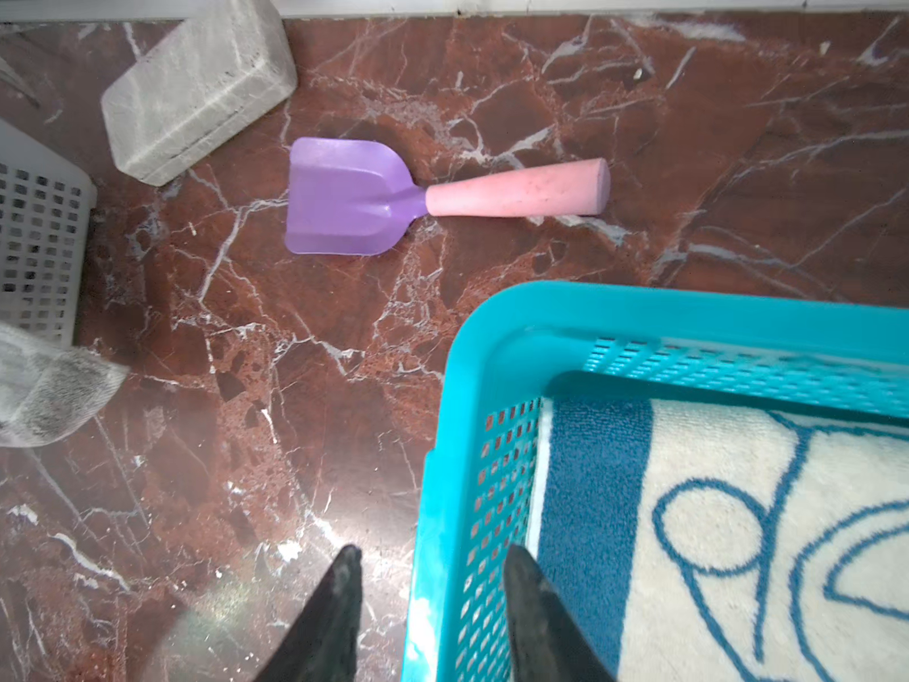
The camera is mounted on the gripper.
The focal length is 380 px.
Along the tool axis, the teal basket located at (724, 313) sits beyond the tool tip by 4.2 centimeters.
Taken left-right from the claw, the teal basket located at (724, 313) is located 8.8 centimeters right.
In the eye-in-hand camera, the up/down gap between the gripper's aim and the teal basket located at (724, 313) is 4.4 centimeters up.
